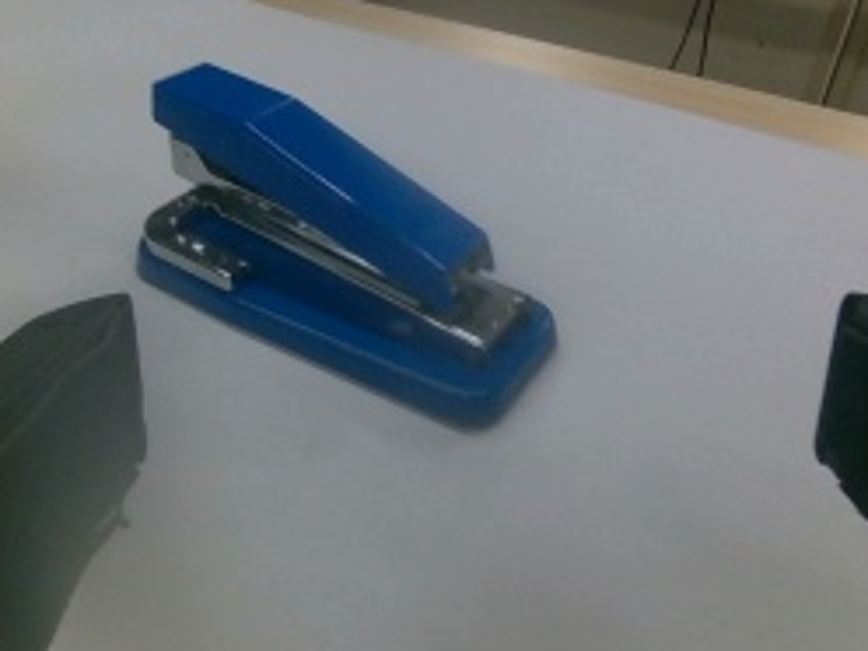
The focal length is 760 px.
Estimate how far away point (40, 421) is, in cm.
6.9
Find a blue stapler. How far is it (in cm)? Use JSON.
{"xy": [309, 246], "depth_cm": 22.1}
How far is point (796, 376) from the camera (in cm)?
21.2
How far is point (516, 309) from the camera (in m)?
0.209
